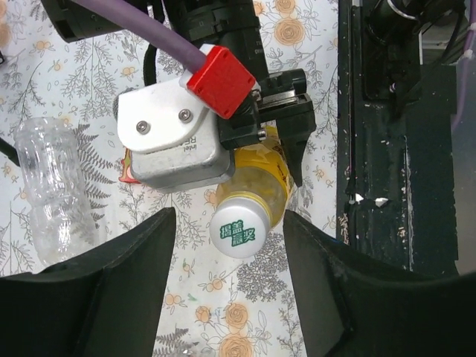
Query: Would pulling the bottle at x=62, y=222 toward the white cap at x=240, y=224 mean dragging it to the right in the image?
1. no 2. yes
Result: 2
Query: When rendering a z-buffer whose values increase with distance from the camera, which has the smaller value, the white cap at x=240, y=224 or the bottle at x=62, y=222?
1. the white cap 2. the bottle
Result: 1
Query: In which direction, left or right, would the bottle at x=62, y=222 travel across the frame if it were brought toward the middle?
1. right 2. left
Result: 1
